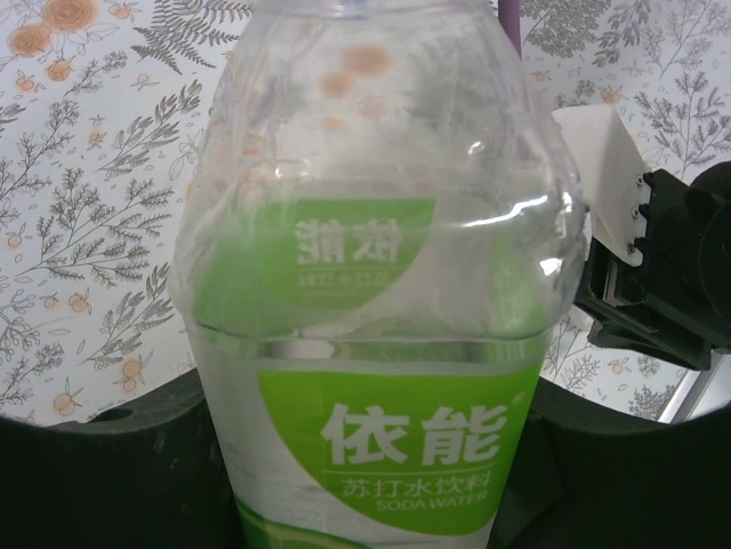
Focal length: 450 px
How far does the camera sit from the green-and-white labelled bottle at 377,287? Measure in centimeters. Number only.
6.9

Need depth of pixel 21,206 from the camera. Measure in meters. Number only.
0.329

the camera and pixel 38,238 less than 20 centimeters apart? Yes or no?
No.

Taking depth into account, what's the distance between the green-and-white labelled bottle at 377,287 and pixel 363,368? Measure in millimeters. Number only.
13

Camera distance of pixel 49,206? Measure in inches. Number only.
13.0

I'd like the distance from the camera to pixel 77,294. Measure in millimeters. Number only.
317

